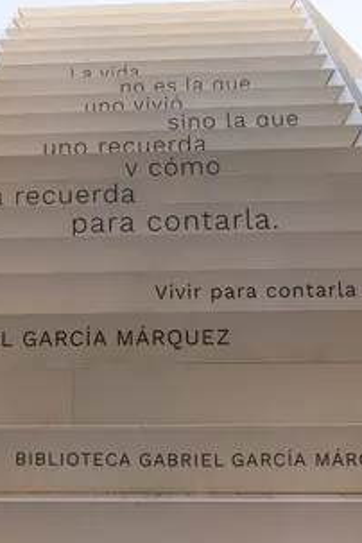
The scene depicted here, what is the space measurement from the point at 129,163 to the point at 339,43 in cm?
350

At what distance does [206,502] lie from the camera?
228cm

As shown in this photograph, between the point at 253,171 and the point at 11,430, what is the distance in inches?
89.2

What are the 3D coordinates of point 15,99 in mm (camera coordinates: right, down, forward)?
(-1235, -1279, 5137)

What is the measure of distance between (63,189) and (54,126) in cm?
97

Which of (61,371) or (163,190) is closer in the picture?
(61,371)

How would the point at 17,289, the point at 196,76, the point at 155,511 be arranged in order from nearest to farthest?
1. the point at 155,511
2. the point at 17,289
3. the point at 196,76

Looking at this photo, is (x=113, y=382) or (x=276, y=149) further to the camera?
(x=276, y=149)

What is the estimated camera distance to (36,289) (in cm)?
327

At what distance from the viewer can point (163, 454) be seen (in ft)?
8.34

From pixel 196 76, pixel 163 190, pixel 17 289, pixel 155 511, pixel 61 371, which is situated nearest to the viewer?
pixel 155 511

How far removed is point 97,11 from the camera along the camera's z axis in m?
7.35

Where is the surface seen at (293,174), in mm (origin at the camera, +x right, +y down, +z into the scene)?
(638, -554, 4030)

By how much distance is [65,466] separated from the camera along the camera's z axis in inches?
99.9

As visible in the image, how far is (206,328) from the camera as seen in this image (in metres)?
3.01

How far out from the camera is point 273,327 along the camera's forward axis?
9.78ft

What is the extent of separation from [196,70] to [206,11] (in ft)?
6.97

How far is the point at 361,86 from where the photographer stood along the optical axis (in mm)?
5797

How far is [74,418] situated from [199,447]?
550 millimetres

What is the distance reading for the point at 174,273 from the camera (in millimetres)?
3295

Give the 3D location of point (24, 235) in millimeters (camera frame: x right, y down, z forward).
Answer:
(-848, -193, 3726)

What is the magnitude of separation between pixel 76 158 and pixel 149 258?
1.08 metres

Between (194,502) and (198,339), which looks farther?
(198,339)
